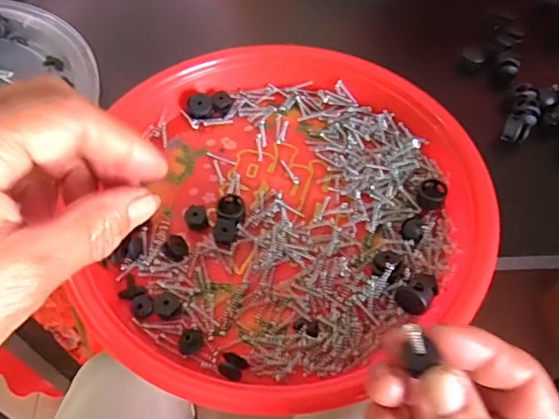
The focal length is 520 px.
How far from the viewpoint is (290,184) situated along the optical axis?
1.079 feet

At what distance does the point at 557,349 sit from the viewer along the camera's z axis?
0.91m

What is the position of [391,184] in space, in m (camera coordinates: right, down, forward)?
(0.068, -0.016, 0.321)

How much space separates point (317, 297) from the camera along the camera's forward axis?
281 millimetres

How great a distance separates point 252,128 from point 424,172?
0.12 m

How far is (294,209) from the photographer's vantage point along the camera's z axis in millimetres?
317

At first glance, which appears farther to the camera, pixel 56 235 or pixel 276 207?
pixel 276 207

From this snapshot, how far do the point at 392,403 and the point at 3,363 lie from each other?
3.211 ft

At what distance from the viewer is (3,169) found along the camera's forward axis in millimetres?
151

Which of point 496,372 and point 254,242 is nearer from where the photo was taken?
point 496,372

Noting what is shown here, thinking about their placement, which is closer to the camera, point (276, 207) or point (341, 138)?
point (276, 207)

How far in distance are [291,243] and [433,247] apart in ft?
0.26

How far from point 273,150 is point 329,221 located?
0.222 ft

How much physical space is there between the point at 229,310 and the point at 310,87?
0.18 metres

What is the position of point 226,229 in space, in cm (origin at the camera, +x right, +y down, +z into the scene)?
(-3.0, 1.2, 29.9)

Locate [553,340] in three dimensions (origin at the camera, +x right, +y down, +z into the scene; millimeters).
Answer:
(479, 230, 918)

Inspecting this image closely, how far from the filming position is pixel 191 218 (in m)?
0.30

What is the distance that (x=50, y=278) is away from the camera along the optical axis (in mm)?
165

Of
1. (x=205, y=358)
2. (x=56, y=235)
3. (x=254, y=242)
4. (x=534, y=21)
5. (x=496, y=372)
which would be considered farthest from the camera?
(x=534, y=21)

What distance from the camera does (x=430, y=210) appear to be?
0.31 m

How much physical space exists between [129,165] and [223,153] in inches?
6.24

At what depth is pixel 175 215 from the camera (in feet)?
1.04

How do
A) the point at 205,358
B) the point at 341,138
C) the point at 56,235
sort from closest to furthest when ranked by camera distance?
1. the point at 56,235
2. the point at 205,358
3. the point at 341,138
